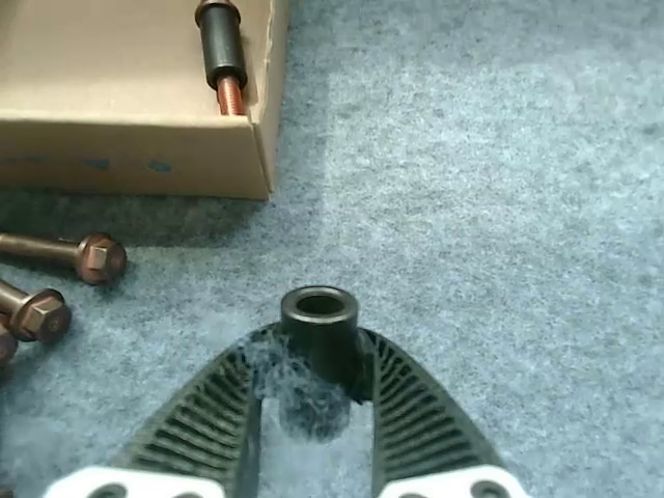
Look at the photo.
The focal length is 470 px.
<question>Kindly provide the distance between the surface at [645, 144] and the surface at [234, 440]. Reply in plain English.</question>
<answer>Best guess: 0.223 m.</answer>
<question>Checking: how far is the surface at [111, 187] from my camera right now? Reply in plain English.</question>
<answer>The surface at [111, 187] sits about 0.192 m away.</answer>
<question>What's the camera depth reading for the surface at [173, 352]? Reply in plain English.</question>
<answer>0.176 m.</answer>
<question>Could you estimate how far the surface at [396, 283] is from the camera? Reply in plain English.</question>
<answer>I'd estimate 0.189 m.</answer>
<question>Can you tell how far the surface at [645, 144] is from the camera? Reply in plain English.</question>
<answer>I'd say 0.217 m.</answer>
